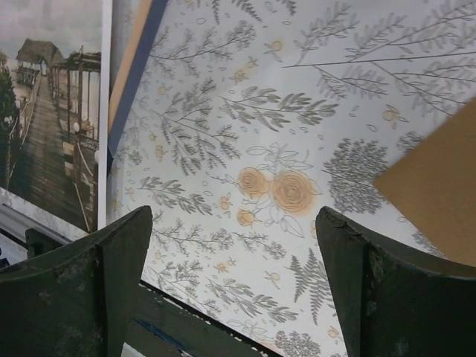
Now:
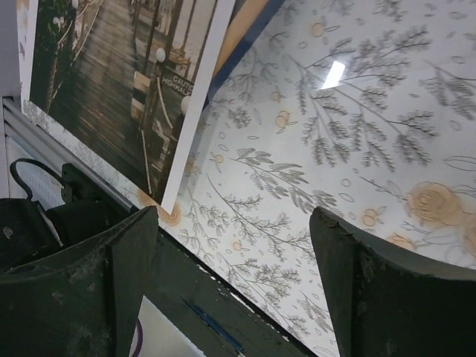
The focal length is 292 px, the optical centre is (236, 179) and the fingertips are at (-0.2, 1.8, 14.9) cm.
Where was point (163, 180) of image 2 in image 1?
[95, 217]
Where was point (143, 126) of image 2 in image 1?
[75, 180]
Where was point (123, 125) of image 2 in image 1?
[62, 183]
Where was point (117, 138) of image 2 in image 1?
[60, 194]
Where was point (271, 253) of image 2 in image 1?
[179, 252]
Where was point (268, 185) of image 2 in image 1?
[163, 200]
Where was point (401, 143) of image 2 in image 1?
[223, 147]
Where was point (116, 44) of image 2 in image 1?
[48, 126]
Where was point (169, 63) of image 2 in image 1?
[82, 131]
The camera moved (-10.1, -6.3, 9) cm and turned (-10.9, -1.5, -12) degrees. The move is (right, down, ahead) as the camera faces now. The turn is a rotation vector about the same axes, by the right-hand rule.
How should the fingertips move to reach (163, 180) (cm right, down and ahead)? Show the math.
Match in image 1: (95, 217)
Lens distortion: small
Corrected for the turn = (95, 217) rotated by (10.9, 1.5, 12) degrees = (105, 132)
Disparity in x = 105 − 163 = -58 px
Pixels from centre = 105 − 236 = -131 px
Depth = (focal length × move right − pixels from centre × move ahead) / disparity = (292 × (-10.1) − (-131) × 9) / (-58) = (-2949.2 − (-1179)) / (-58) = -1770.2 / (-58) = 30.5 cm
Right of the camera = (x − centre x) × depth / focal length = (163 − 236) × 30.5 / 292 = -7.6 cm
Down from the camera = (y − centre y) × depth / focal length = (180 − 179) × 30.5 / 292 = 0.1 cm
From the fingertips = (right, down, depth) − fingertips = (-7.6, 0.1, 30.5) − (-0.2, 1.8, 14.9) = (-7.4, -1.7, 15.6) cm
Would the fingertips close on that exact spot? no
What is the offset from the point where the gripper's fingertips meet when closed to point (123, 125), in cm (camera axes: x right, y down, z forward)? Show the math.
Match in image 1: (62, 183)
Lens distortion: small
Corrected for the turn = (62, 183) rotated by (10.9, 1.5, 12) degrees = (76, 91)
Disparity in x = 76 − 123 = -47 px
Pixels from centre = 76 − 236 = -160 px
Depth = (focal length × move right − pixels from centre × move ahead) / disparity = (292 × (-10.1) − (-160) × 9) / (-47) = (-2949.2 − (-1440)) / (-47) = -1509.2 / (-47) = 32.1 cm
Right of the camera ≈ -12.6 cm
Down from the camera ≈ -6.0 cm
From the fingertips = (right, down, depth) − fingertips = (-12.6, -6.0, 32.1) − (-0.2, 1.8, 14.9) = (-12.4, -7.8, 17.2) cm
Would the fingertips close on that exact spot? no
